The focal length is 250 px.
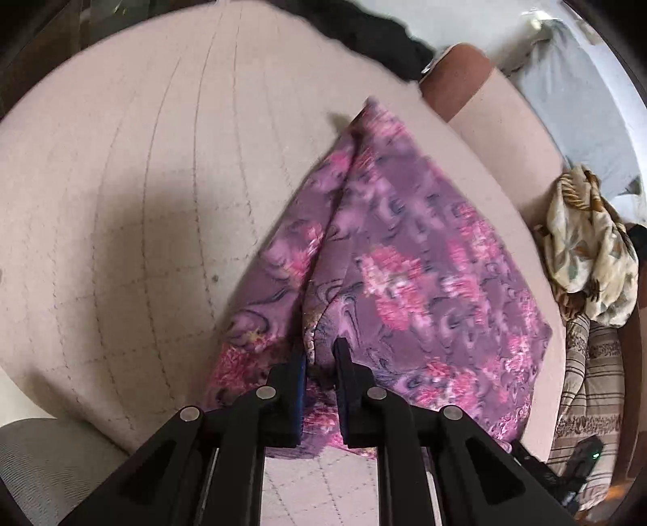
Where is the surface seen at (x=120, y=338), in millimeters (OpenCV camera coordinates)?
(-106, 33, 98)

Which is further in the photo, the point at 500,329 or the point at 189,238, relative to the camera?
the point at 500,329

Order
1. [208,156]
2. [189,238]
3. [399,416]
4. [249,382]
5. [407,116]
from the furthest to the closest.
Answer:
1. [407,116]
2. [208,156]
3. [189,238]
4. [249,382]
5. [399,416]

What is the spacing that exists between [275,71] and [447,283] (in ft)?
0.982

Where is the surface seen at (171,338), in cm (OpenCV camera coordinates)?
(-7.8, 3.2, 11.1)

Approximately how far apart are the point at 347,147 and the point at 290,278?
0.140 meters

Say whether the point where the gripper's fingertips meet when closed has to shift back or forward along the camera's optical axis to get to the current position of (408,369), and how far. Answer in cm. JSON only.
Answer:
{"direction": "forward", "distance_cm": 2.3}

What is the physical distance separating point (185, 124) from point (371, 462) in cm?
29.5

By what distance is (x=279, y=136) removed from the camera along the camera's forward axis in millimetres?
184

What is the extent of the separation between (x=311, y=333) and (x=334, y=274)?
0.037 m

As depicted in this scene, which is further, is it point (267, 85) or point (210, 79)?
point (267, 85)

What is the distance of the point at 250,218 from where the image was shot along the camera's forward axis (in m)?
0.152

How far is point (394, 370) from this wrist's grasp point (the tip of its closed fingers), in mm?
59

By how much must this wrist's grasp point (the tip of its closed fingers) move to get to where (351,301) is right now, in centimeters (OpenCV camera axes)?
(2.0, -2.0, 2.1)

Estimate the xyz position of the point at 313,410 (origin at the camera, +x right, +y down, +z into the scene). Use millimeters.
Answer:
(-3, 70, 117)

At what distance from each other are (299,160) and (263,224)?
0.072 m

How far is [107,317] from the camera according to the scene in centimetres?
9.7

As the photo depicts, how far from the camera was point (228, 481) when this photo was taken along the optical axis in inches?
1.58

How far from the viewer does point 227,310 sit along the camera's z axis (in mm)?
129

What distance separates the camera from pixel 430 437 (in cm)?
6.1

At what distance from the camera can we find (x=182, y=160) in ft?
0.465

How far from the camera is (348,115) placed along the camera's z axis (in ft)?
0.781

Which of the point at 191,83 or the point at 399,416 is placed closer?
the point at 399,416

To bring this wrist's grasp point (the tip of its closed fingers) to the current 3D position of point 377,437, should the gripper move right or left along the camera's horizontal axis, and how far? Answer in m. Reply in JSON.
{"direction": "right", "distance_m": 0.018}

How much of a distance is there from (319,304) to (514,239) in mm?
473

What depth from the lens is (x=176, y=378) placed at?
0.347ft

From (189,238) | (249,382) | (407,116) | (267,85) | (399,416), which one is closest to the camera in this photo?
(399,416)
